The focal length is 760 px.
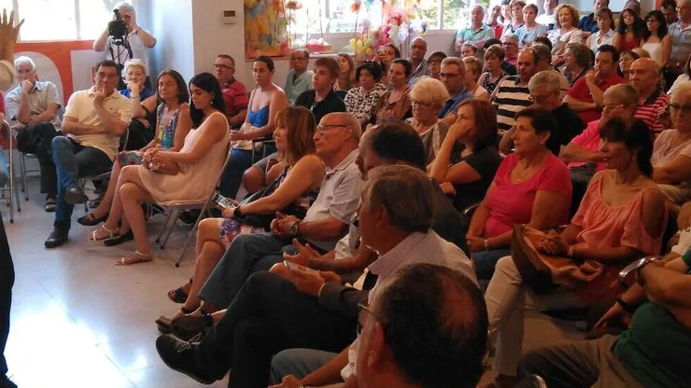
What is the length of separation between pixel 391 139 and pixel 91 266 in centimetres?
268

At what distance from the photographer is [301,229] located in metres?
3.12

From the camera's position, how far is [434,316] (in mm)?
1277

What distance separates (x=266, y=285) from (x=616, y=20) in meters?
6.54

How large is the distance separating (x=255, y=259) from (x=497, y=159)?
1.26 meters

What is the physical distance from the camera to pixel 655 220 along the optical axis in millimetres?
2744

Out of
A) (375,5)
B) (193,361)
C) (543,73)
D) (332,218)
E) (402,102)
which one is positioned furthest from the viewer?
(375,5)

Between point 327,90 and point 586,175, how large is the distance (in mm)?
2366

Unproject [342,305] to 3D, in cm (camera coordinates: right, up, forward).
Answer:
(-1, -33, 225)

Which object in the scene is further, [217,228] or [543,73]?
[543,73]

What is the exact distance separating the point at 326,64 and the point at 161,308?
2.37 meters

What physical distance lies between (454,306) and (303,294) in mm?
1107

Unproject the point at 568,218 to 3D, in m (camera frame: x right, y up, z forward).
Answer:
(0.92, -0.10, 3.19)

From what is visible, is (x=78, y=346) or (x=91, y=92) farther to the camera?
(x=91, y=92)

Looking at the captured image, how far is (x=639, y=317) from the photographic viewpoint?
213 centimetres

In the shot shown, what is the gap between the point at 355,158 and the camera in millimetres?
3220

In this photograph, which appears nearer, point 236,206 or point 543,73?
point 236,206

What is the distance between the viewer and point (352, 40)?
9100 mm

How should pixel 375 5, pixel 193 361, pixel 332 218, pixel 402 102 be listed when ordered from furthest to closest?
pixel 375 5 > pixel 402 102 > pixel 332 218 > pixel 193 361

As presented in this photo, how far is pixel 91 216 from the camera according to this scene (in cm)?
535

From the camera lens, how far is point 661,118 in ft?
13.7

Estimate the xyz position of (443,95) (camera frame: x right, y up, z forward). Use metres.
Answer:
(0.55, 0.56, 4.34)

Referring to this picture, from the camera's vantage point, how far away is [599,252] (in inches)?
108
